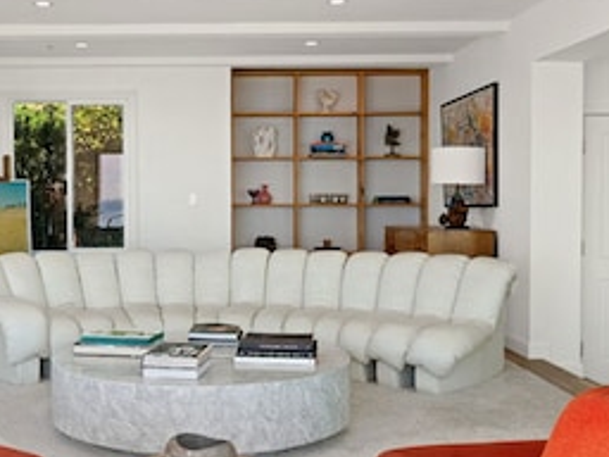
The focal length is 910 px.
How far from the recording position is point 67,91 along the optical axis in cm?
877

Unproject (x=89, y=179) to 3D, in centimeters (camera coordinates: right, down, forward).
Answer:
(-214, -49, 889)

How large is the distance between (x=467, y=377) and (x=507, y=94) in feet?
8.75

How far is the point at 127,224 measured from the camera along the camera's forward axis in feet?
29.4

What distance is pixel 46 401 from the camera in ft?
16.3

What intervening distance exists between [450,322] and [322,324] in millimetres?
780

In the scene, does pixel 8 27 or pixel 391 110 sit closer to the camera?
pixel 8 27

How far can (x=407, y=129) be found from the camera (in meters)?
9.73

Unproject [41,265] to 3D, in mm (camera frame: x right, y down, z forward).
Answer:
(-1779, 249, 6018)

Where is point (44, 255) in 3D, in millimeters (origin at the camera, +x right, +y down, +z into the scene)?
(-1802, 189, 6152)

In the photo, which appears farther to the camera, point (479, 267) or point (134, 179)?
point (134, 179)

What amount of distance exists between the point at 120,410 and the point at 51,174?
5379mm

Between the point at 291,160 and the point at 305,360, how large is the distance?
17.8 feet

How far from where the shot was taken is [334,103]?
31.3 ft

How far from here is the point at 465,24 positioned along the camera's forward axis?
7.17m

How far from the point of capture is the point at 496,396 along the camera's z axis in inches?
215

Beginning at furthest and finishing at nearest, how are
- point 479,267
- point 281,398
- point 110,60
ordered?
1. point 110,60
2. point 479,267
3. point 281,398

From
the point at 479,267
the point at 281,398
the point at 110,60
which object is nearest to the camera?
the point at 281,398

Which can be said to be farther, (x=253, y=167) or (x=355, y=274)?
(x=253, y=167)

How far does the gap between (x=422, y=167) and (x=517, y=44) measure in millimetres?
2673

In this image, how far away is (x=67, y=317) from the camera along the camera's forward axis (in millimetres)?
5562

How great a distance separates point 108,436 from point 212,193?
5.22 m

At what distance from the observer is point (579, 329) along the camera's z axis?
6.90 m
